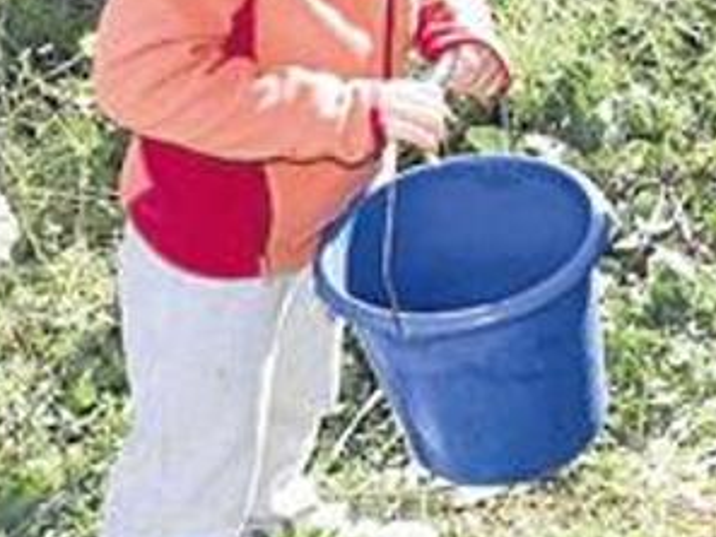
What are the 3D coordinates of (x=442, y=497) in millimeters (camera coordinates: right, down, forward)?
(120, 327, 3775)

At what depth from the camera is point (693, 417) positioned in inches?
150

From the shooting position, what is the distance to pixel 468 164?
3.14 m

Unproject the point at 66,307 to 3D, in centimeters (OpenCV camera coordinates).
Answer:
(-49, 6, 441)

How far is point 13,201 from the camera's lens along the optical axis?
15.7ft

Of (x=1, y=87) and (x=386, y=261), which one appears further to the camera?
(x=1, y=87)

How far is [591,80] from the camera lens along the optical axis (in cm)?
458

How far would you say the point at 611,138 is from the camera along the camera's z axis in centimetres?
444

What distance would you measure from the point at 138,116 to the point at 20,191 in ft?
6.62

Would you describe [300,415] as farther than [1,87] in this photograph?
No

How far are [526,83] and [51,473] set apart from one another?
1.20 m

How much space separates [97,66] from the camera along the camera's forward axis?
9.42 ft

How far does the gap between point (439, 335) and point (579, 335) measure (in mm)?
237

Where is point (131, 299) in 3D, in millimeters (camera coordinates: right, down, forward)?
(-265, 37, 3071)

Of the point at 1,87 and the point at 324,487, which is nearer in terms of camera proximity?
the point at 324,487

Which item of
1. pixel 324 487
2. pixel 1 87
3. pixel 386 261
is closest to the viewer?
pixel 386 261

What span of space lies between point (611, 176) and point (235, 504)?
1.41 meters

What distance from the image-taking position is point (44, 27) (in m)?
5.64

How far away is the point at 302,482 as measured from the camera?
3.64 meters

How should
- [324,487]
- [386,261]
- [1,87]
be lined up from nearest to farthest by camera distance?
[386,261] → [324,487] → [1,87]

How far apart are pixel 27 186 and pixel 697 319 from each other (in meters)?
1.39

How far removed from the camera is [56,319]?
440cm

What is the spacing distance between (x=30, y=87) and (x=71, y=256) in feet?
2.64
